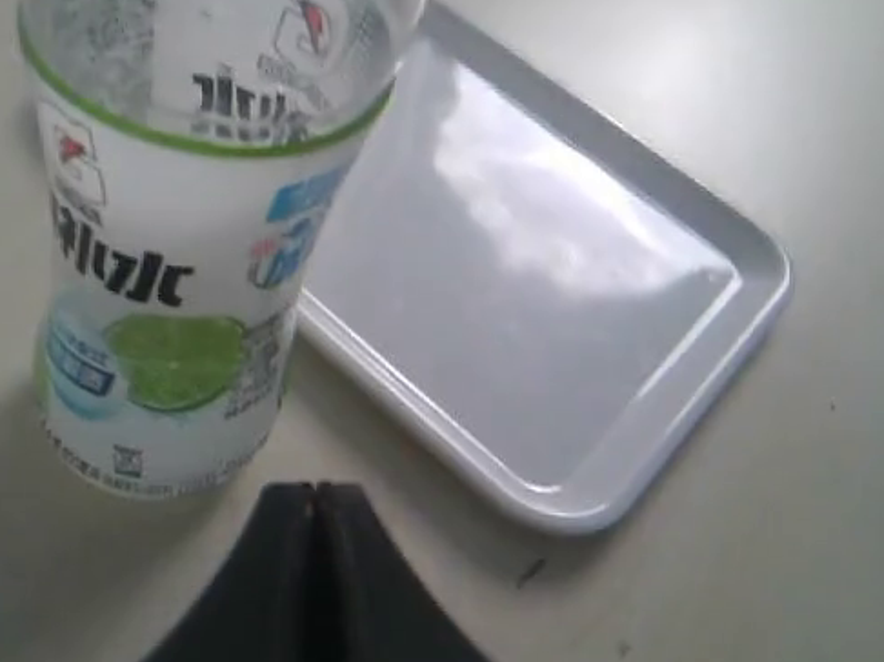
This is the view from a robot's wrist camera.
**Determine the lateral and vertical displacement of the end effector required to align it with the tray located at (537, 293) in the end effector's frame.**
right 8.1 centimeters / down 3.7 centimeters

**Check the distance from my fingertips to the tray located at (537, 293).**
22.8 centimeters

